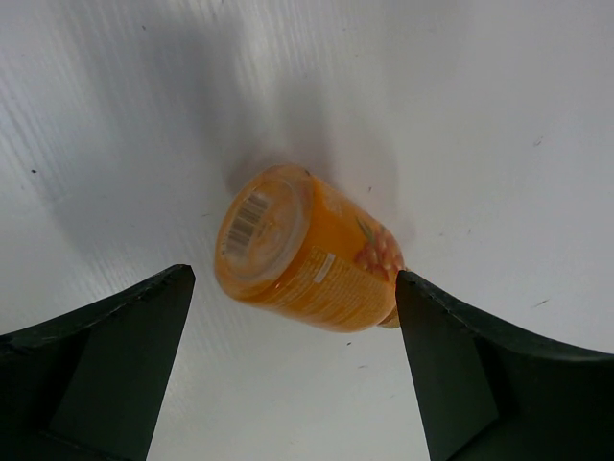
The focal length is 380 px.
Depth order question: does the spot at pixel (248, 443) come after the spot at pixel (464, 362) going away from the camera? Yes
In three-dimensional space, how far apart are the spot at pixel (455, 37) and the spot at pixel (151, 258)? Approximately 19.6 centimeters
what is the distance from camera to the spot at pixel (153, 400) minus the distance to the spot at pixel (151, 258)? Approximately -8.6 centimeters
